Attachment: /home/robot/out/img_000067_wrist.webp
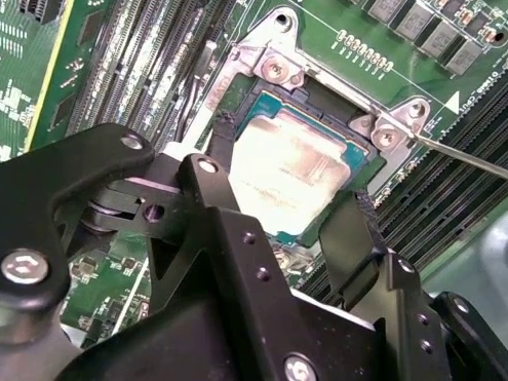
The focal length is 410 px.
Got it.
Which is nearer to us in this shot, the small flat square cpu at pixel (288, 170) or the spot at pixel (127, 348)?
spot at pixel (127, 348)
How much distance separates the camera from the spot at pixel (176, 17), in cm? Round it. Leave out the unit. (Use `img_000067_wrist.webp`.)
13
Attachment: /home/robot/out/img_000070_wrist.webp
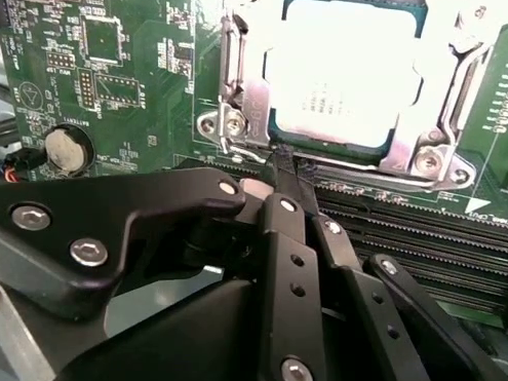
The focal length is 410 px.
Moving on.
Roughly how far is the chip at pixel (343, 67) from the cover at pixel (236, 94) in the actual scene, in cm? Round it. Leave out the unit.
4
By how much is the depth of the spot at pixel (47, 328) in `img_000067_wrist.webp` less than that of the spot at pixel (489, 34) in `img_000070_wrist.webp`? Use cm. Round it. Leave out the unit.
6
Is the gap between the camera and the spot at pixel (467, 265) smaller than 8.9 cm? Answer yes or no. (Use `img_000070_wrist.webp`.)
No
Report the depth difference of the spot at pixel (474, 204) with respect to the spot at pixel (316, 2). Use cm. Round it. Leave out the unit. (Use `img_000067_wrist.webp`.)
4
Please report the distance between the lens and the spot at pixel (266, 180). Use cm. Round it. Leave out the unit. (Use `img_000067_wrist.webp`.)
15
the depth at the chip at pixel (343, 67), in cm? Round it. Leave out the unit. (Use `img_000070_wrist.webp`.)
13
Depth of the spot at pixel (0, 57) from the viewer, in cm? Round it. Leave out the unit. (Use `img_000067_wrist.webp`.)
14
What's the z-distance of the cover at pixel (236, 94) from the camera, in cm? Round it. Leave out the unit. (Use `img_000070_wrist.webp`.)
15
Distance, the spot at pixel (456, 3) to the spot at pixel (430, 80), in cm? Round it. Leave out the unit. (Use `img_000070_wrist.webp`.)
2
